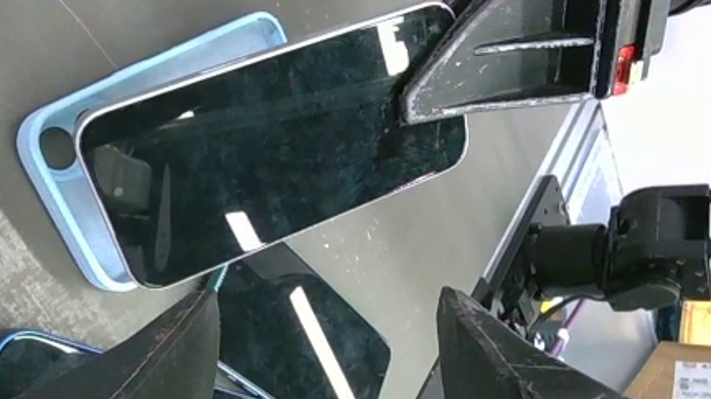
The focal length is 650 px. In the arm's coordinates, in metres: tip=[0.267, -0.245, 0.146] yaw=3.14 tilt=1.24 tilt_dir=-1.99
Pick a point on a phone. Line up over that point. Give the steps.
Phone: pixel (28, 358)
Spot straight below the gripper: (50, 317)
Gap right in the picture ≈ -0.011 m
Gap up in the picture ≈ -0.014 m
Picture right, in the arm's axes = (cos(yaw), sin(yaw)) = (cos(3.14), sin(3.14)) = (-1.000, 0.002)
Picture up, in the arm's axes = (-sin(yaw), cos(yaw)) = (-0.002, -1.000)
Move = gap right × picture right + gap up × picture up = -0.011 × (-1.000, 0.002) + (-0.014) × (-0.002, -1.000) = (0.011, 0.014) m
Target = tip + move = (0.267, -0.245) + (0.011, 0.014) = (0.278, -0.231) m
Length of the move = √(0.011² + 0.014²) = 0.018 m
Lined up already (within 0.02 m)? 0.018 < 0.02, so yes
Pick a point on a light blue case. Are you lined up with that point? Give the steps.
Light blue case: pixel (66, 190)
Spot straight below the gripper: (50, 317)
Gap right in the picture ≈ 0.001 m
Gap up in the picture ≈ 0.047 m
Picture right, in the arm's axes = (cos(yaw), sin(yaw)) = (cos(3.14), sin(3.14)) = (-1.000, 0.002)
Picture up, in the arm's axes = (-sin(yaw), cos(yaw)) = (-0.002, -1.000)
Move = gap right × picture right + gap up × picture up = 0.001 × (-1.000, 0.002) + 0.047 × (-0.002, -1.000) = (-0.001, -0.047) m
Target = tip + move = (0.267, -0.245) + (-0.001, -0.047) = (0.266, -0.292) m
Length of the move = √((-0.001)² + (-0.047)²) = 0.047 m
Lined up (within 0.02 m)? 0.047 ≥ 0.02, so no
